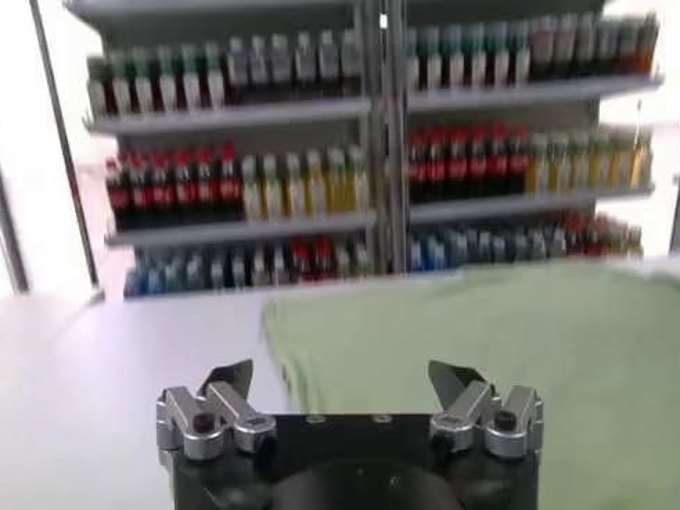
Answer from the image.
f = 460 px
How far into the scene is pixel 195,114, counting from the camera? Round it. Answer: Around 1.39 metres.
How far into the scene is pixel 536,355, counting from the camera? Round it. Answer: Around 0.51 metres.
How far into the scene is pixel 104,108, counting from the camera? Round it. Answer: Around 1.37 metres.
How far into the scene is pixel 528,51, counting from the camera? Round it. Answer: Around 1.50 metres.
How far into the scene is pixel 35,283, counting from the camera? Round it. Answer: Around 2.15 metres.
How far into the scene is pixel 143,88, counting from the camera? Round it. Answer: Around 1.37 metres.
